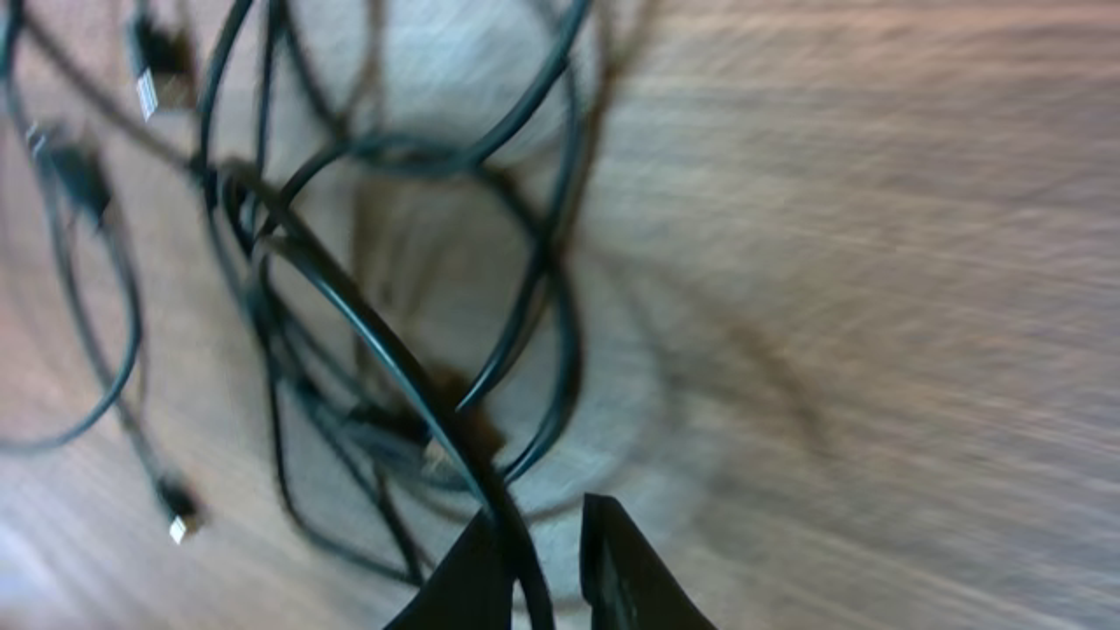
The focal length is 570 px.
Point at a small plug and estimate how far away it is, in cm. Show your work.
Position in the image: (161, 63)
Endpoints: (134, 68), (189, 58)
Apparent size = √((189 − 134)² + (68 − 58)²) = 56 px
True size ≈ 1.8 cm
Distance = focal length × true size ÷ apparent size = 570 × 1.8 ÷ 56 = 18.3 cm
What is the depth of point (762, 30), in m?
0.102
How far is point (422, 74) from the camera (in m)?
0.140
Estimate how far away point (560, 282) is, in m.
0.128
